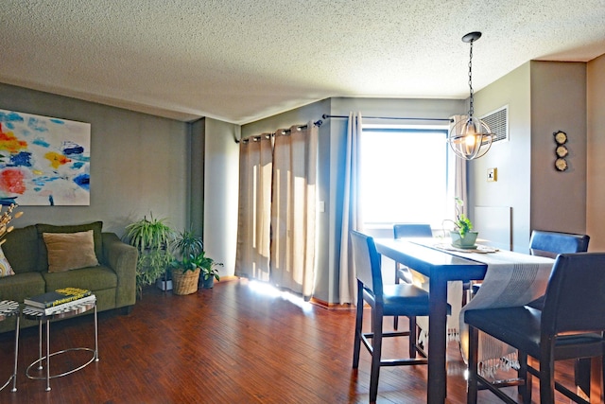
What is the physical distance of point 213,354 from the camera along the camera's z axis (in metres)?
2.52

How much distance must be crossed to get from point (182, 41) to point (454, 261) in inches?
94.7

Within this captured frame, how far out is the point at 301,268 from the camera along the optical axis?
3.95m

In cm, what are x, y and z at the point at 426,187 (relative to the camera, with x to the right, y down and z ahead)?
(149, -17, 400)

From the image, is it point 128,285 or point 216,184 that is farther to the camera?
point 216,184

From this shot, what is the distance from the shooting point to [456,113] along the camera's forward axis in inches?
150

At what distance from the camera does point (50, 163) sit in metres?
3.60

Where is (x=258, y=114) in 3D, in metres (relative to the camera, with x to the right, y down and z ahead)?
(-0.59, -1.17, 4.47)

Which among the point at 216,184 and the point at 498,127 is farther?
the point at 216,184

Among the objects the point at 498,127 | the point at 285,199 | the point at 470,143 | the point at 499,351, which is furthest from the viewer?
the point at 285,199

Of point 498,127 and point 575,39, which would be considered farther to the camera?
point 498,127

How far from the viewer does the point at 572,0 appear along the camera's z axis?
200 centimetres

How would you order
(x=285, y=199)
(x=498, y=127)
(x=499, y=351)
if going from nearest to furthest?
(x=499, y=351)
(x=498, y=127)
(x=285, y=199)

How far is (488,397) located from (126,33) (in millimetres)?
3390

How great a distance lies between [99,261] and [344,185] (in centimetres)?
281

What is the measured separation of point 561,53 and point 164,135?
14.5 feet

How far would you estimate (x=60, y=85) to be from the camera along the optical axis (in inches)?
135

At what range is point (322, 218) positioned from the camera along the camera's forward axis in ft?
12.6

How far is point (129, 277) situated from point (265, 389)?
2.02 meters

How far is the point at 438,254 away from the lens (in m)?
2.10

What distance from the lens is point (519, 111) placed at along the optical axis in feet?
9.78

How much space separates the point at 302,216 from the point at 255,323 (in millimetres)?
1309

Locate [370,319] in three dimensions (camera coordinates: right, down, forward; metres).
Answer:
(0.67, 1.17, 3.33)
